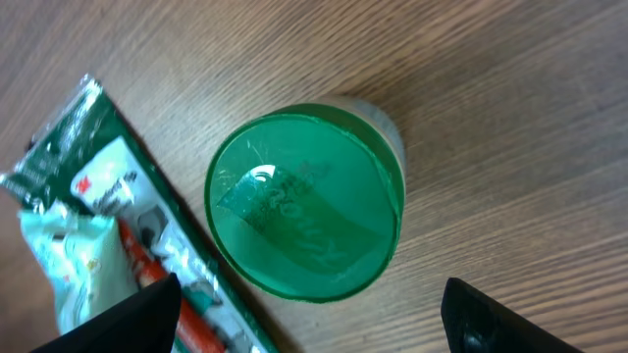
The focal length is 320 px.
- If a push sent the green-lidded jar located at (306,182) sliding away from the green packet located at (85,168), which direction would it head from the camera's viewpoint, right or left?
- right
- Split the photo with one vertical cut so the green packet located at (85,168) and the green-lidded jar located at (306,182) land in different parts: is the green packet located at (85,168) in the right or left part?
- left
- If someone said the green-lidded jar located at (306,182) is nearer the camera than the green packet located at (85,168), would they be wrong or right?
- right
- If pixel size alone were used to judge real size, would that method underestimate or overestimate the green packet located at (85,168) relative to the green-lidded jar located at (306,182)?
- underestimate
